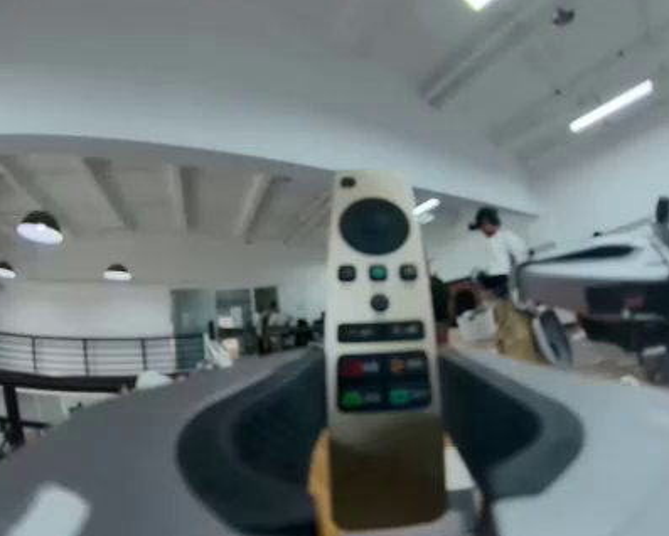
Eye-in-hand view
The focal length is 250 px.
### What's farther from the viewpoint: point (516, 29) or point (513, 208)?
Point (513, 208)

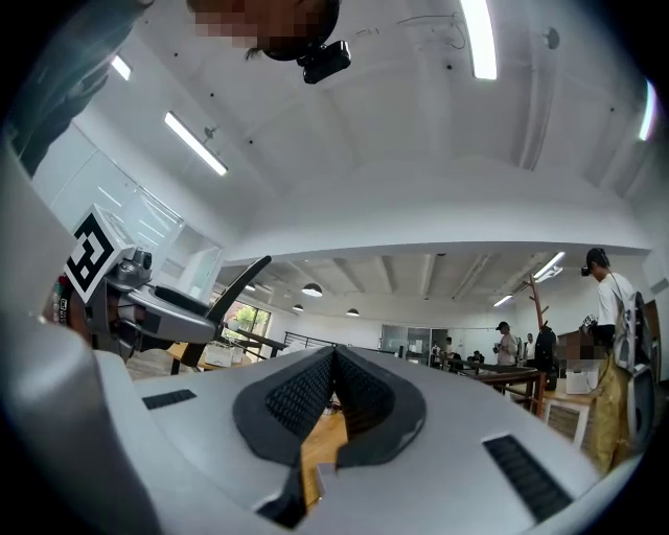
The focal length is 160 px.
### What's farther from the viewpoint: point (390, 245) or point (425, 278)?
Point (425, 278)

